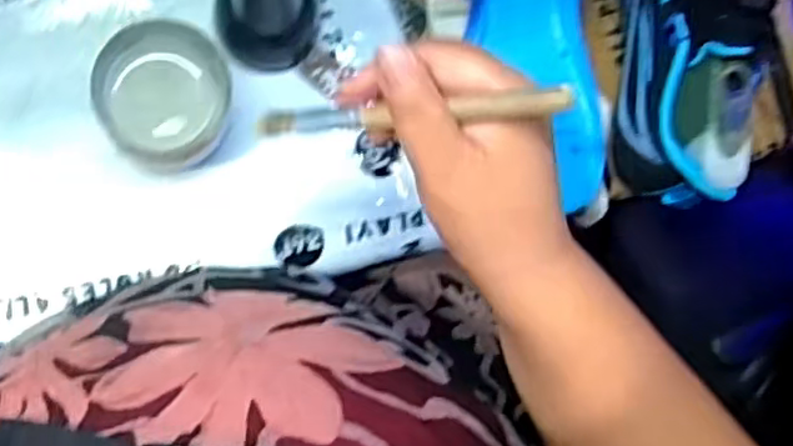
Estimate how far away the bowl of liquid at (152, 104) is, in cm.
47.2
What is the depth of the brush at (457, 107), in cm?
33.5
